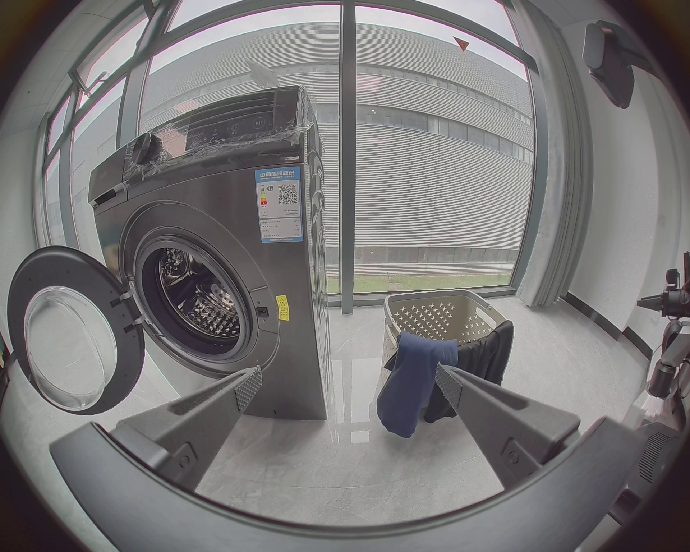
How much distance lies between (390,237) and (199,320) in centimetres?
102.3

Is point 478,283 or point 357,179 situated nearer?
point 357,179

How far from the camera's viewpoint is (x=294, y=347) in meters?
0.37

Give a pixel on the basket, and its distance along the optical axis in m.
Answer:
(438, 315), 0.683 m

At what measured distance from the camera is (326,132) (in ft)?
2.55

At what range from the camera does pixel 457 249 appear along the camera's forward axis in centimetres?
116.1

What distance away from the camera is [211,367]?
1.345 feet

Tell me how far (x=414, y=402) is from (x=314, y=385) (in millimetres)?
254

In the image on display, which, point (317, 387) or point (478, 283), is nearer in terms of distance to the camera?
point (317, 387)

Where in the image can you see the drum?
(189,297)

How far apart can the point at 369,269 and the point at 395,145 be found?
0.75m

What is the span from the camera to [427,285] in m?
1.26

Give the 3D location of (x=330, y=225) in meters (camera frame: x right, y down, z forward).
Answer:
(-0.078, -0.263, 0.973)

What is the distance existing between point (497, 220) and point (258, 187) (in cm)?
152.1

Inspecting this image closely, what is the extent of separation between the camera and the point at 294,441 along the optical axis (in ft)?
1.51

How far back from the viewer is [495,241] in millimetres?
1157

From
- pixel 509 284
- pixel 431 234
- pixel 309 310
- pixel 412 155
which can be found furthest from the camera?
pixel 509 284

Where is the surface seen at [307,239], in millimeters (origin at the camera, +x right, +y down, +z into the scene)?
(-57, -55, 281)

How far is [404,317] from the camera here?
2.167ft
